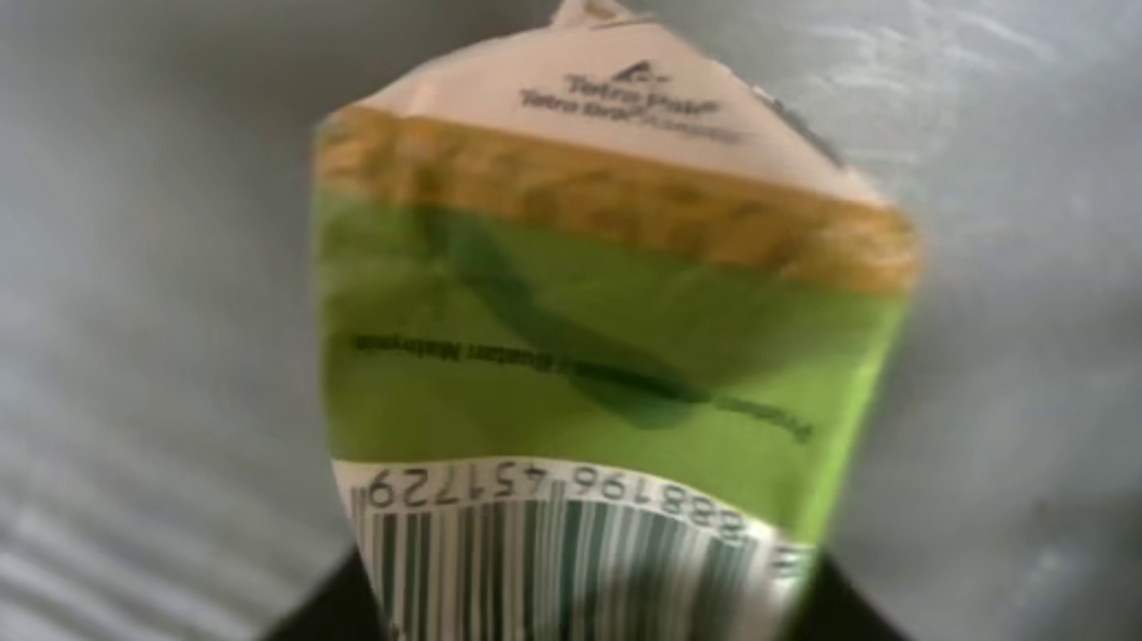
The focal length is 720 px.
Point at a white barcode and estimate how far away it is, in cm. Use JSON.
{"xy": [521, 549], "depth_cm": 6.2}
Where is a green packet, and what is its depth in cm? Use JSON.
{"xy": [616, 267], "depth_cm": 6.4}
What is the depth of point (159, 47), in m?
0.105
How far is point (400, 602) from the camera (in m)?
0.063
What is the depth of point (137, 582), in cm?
13.4
